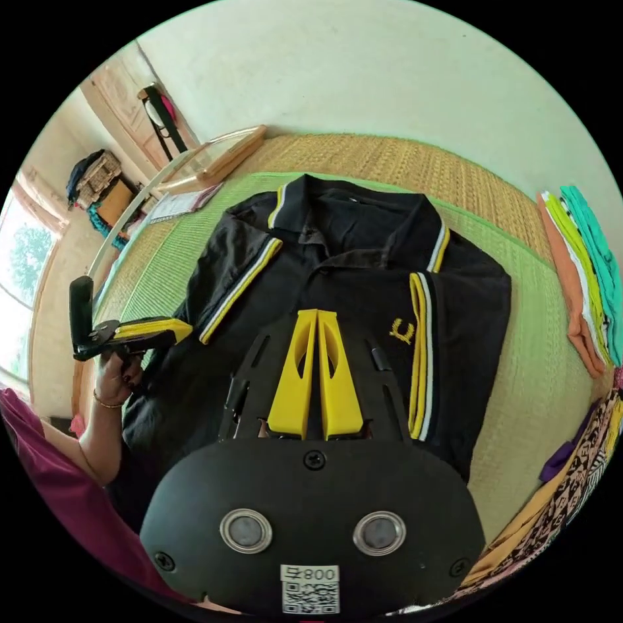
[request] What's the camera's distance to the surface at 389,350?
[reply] 19.8 cm
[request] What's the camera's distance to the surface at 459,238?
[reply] 21.9 cm
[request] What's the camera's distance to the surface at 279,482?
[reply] 3.7 cm
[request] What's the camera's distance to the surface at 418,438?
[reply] 15.2 cm
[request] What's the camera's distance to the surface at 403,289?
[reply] 21.6 cm
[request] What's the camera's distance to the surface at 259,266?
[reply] 26.8 cm
